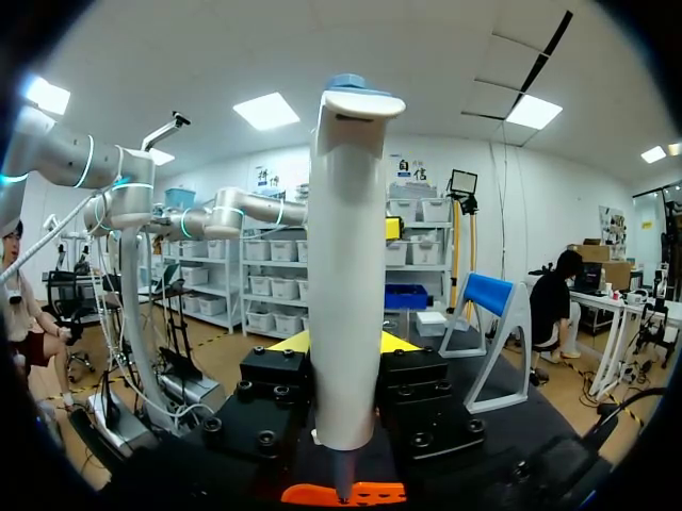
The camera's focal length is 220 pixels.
Query: Please report the distance between the lens and point (x=441, y=275). Round it. Don't use digits.
Result: eight feet
Query: Determine whether point (x=513, y=290) is positioned farther from the camera than point (x=193, y=265).
Result: no
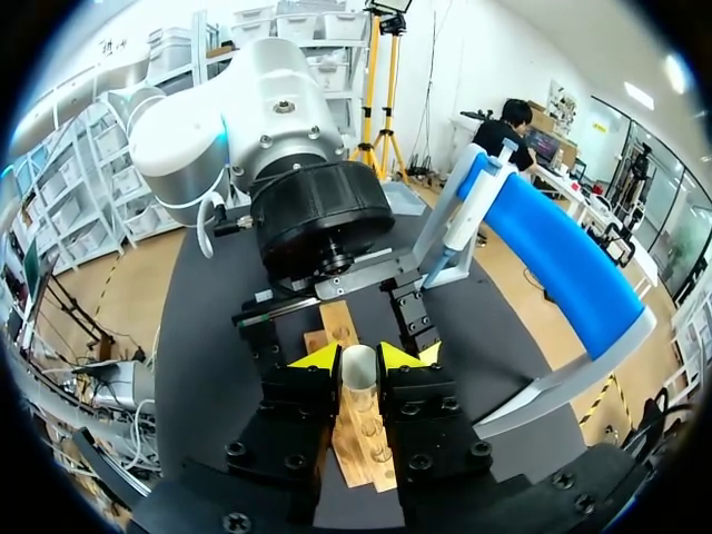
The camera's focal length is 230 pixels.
Query: Please report the distance between the lens and point (x=235, y=358). Round it. Don't use digits.
Result: one foot
Query: Determine whether the pipette at (x=467, y=217) is positioned farther from the camera than point (x=528, y=164).
Result: no
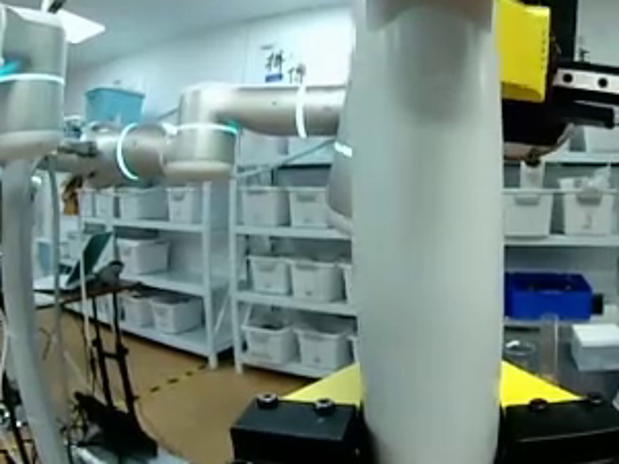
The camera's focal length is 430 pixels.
Query: Please report the distance between the lens and point (x=305, y=48). Round it. Don't use digits.
Result: ten feet
Query: Determine whether point (x=589, y=93) is positioned farther from the camera than point (x=303, y=60).
Result: no
